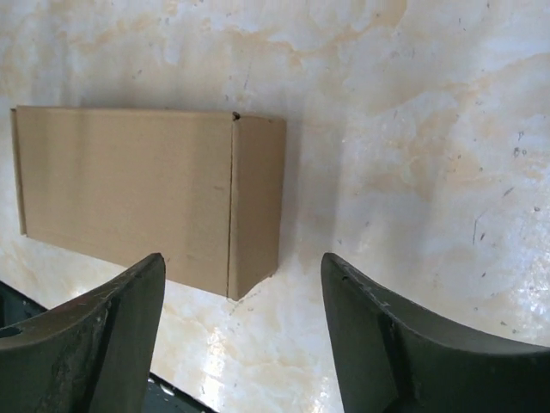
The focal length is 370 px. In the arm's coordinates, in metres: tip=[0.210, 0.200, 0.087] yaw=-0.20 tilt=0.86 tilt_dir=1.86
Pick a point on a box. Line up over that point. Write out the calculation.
Box: pixel (144, 181)
Where the gripper would land: (308, 229)
Offset right in the image ≈ -0.076 m
Offset up in the image ≈ 0.028 m
Image right, in the arm's axes = (cos(yaw), sin(yaw)) = (cos(-0.20), sin(-0.20)) = (0.980, -0.199)
Image up, in the arm's axes = (-sin(yaw), cos(yaw)) = (0.199, 0.980)
Move = offset right × image right + offset up × image up = -0.076 × (0.980, -0.199) + 0.028 × (0.199, 0.980) = (-0.069, 0.043) m
Target = tip + move = (0.210, 0.200) + (-0.069, 0.043) = (0.141, 0.243) m
Length of the move = √((-0.069)² + 0.043²) = 0.081 m
Lined up before the move (within 0.02 m)? 0.081 ≥ 0.02, so no
